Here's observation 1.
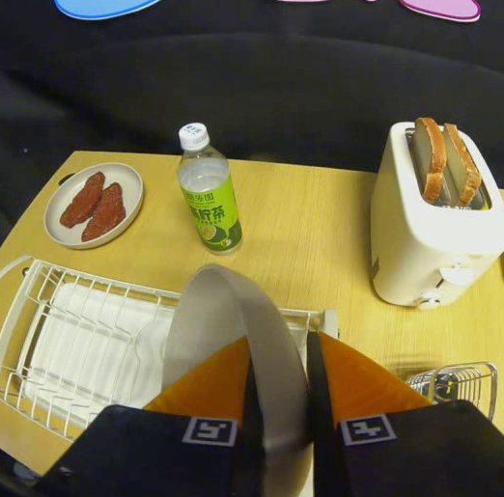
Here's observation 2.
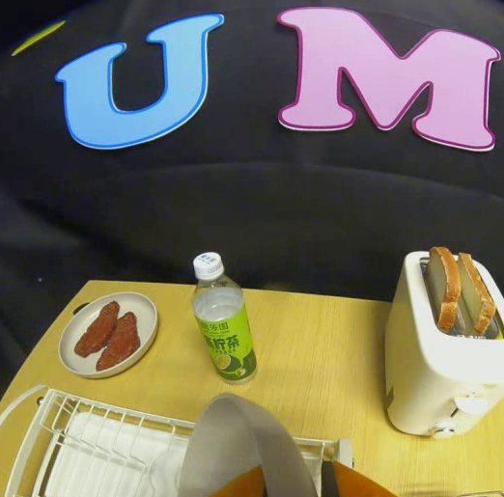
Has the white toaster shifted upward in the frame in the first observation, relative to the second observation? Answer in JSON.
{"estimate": "yes"}
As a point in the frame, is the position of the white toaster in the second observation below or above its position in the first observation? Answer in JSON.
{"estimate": "below"}
